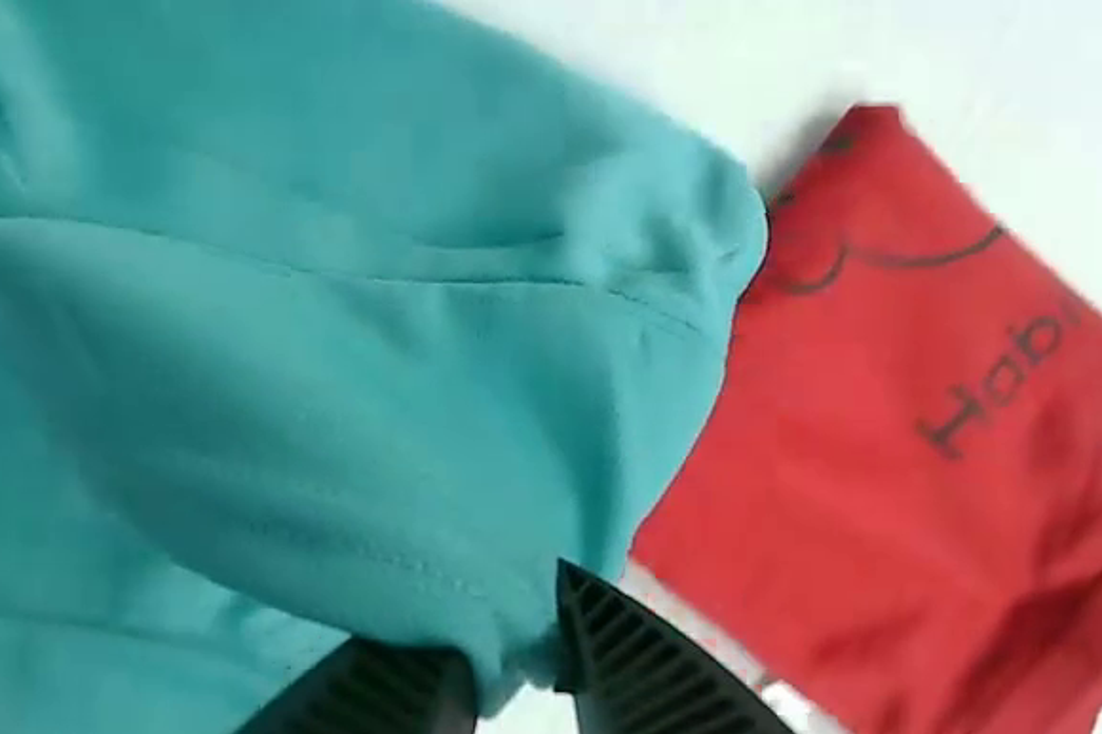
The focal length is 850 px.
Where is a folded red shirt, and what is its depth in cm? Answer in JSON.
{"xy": [947, 514], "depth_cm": 23.6}
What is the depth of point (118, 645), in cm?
19.3
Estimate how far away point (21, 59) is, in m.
0.18
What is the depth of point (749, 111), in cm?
23.3
